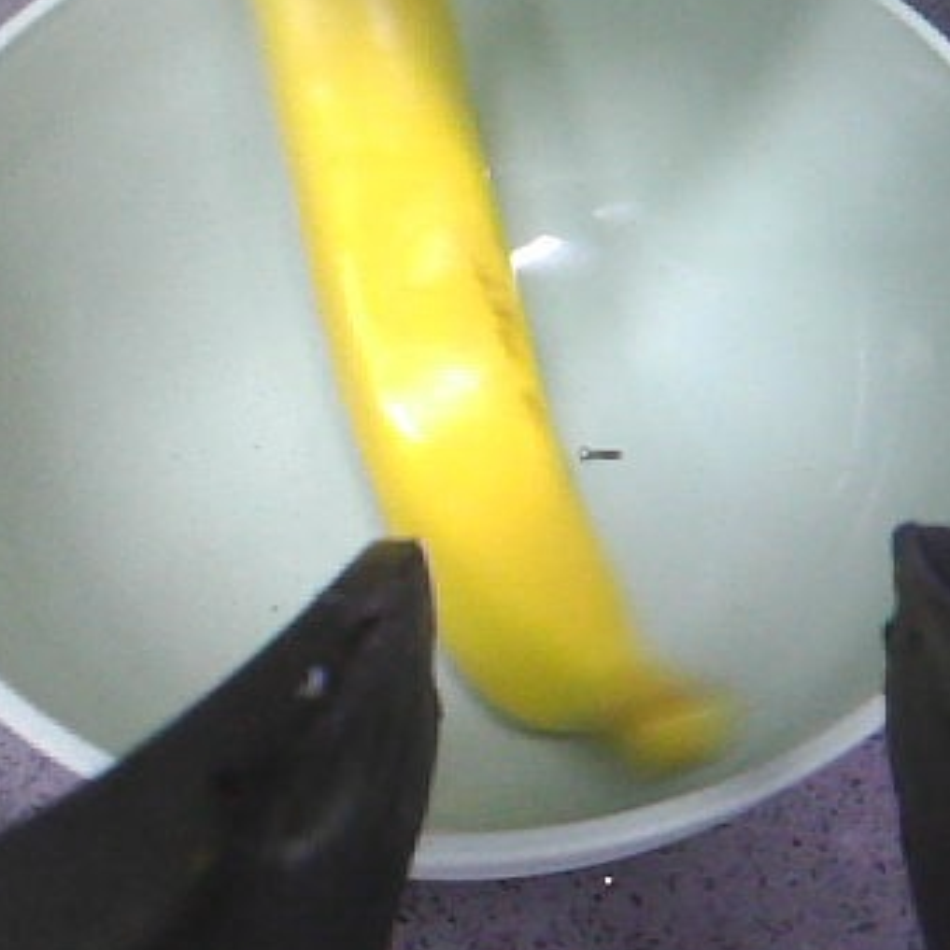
If a perception system reported the banana at column 430, row 346's side relative to the gripper in the camera view with left and right swapped by a bug, which side would it report, right or left?
[A] left
[B] right
B

Taking x to grow rightward, would the offset dx = x_centre - x_object for the bowl at column 786, row 219 be positive or negative?
[A] positive
[B] negative
B

